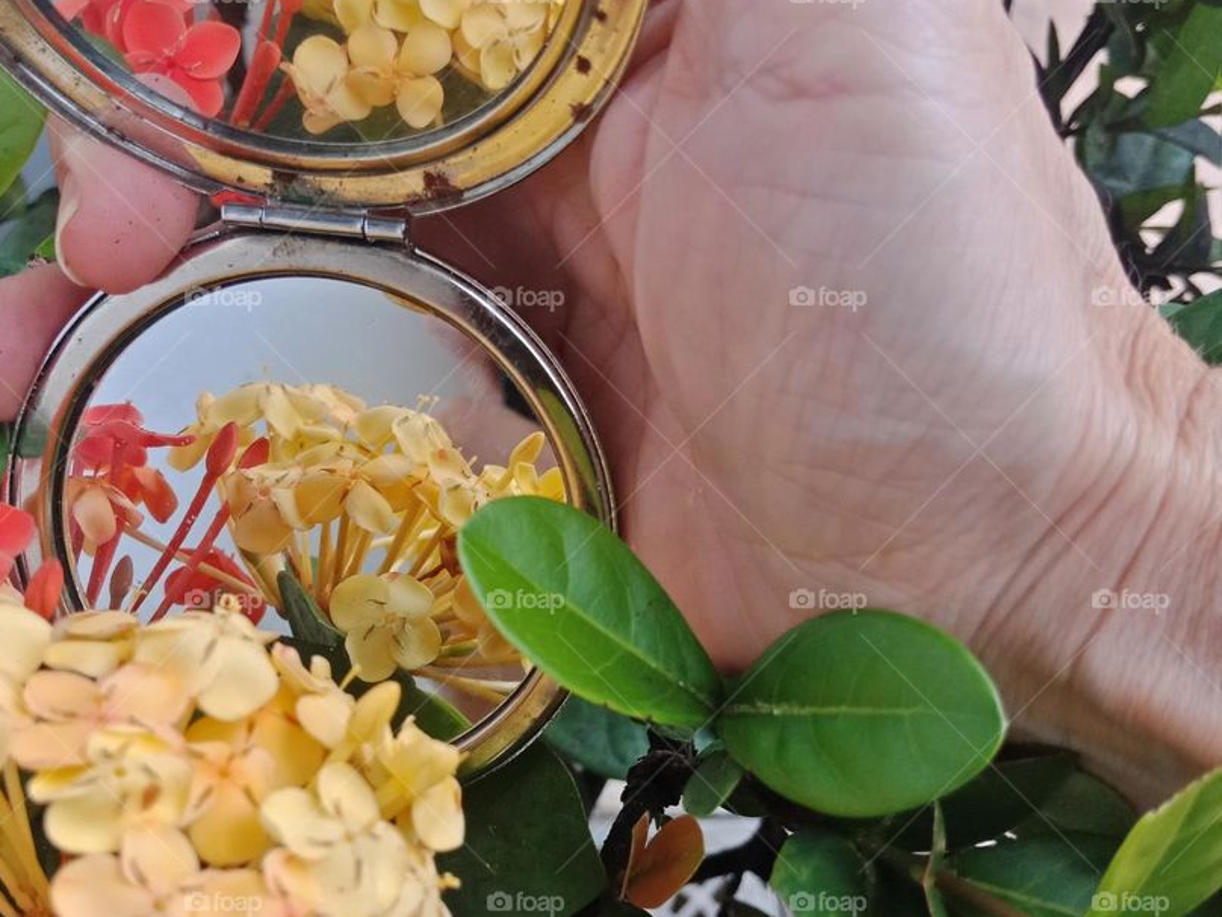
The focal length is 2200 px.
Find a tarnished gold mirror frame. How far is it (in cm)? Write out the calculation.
Pixel: (328, 262)
Edge pixels: (67, 332), (607, 471)
Size in the image = √((607 − 67)² + (471 − 332)²) = 558 px
Actual size ≈ 6.1 cm
Depth = focal length × actual size / size in the image = 2200 × 6.1 / 558 = 24.1 cm
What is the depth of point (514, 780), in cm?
21.4
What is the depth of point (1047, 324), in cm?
22.7
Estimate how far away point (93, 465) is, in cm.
22.9
